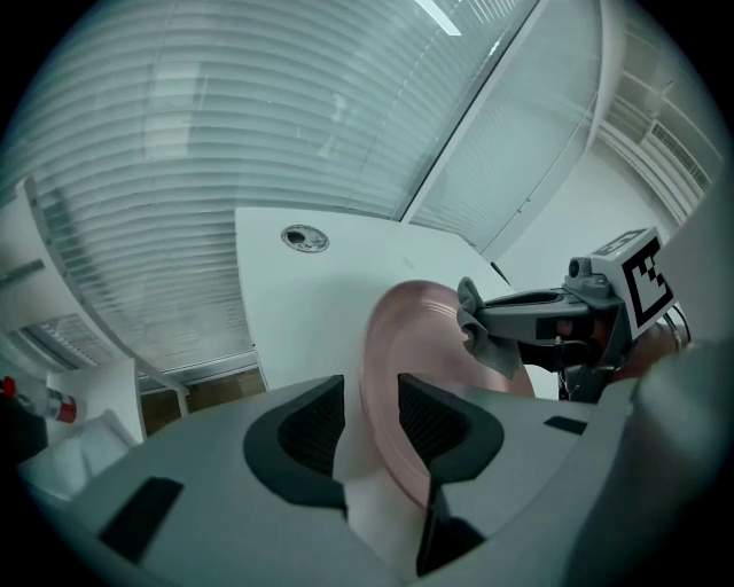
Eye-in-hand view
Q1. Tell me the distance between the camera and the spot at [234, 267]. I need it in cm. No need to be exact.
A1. The spot at [234, 267] sits 32 cm from the camera.

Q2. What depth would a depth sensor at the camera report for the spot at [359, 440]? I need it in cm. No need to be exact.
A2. The z-distance from the camera to the spot at [359, 440] is 10 cm.

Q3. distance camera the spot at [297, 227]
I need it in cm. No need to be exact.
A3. The distance from the camera to the spot at [297, 227] is 23 cm.

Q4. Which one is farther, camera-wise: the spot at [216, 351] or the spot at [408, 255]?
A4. Between the spot at [216, 351] and the spot at [408, 255], the object deeper in the scene is the spot at [216, 351].

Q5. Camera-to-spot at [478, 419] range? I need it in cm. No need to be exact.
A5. As far as I can tell, the spot at [478, 419] is 4 cm from the camera.

